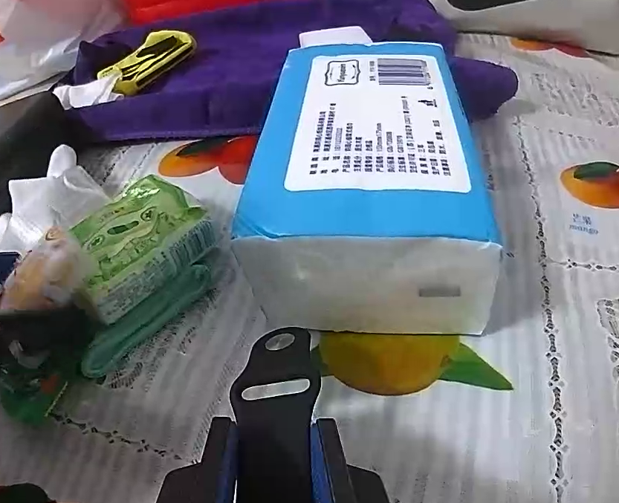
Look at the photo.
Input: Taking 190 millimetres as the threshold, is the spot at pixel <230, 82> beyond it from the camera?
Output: Yes
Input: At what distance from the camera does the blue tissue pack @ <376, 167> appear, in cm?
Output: Approximately 15.9 centimetres
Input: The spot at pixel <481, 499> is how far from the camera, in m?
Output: Approximately 0.126 metres
